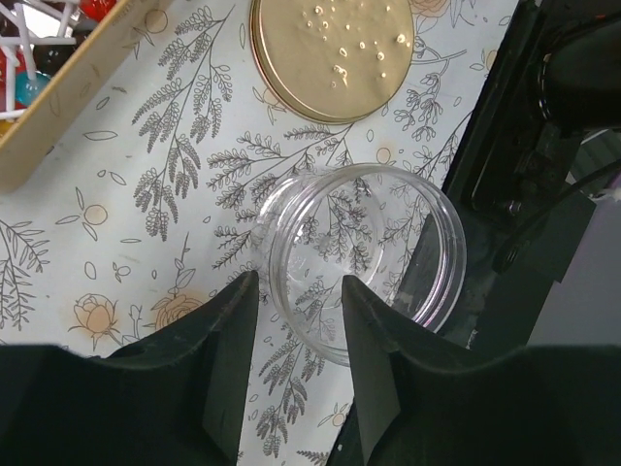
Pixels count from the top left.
> Please tell me whether the spot at <50, 76> or the spot at <535, 274> is farther from the camera.
The spot at <535, 274>.
> For this image, is the camera closer to the spot at <409, 436> or not, when compared with the spot at <547, 121>? Yes or no?
Yes.
> i need the depth for the spot at <194, 22>
16.9 centimeters.
> Distance of the spot at <490, 164> from the lens?
23.3 centimeters.
> How far is the spot at <50, 76> away from the spot at <194, 22>?
6.4 centimeters.
> Distance from camera to the spot at <306, 283>: does it exceed 50 centimeters? Yes or no?
No.
> what's the real distance the spot at <306, 283> to the spot at <547, 121>
18.5 centimeters.
> how far between the spot at <490, 164> and the spot at <535, 274>
9.4 centimeters.
